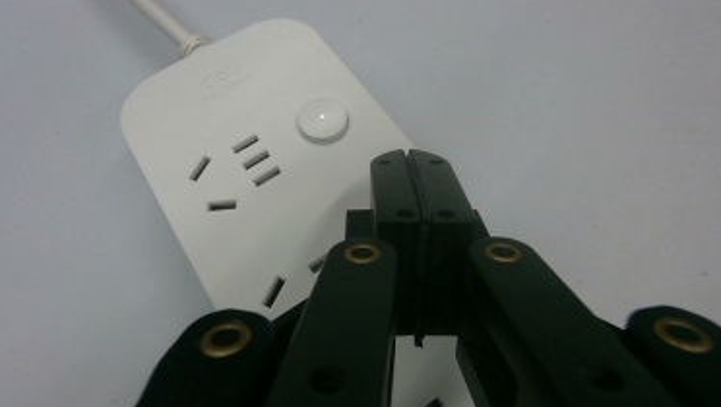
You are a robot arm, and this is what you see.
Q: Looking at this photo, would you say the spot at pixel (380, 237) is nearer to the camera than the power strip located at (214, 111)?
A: Yep
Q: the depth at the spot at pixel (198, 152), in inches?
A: Approximately 4.8 in
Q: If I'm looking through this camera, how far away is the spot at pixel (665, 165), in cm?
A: Approximately 14.7 cm
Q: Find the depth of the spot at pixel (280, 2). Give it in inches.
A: Approximately 7.5 in
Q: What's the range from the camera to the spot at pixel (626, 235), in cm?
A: Approximately 13.7 cm
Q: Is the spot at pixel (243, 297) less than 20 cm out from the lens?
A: Yep
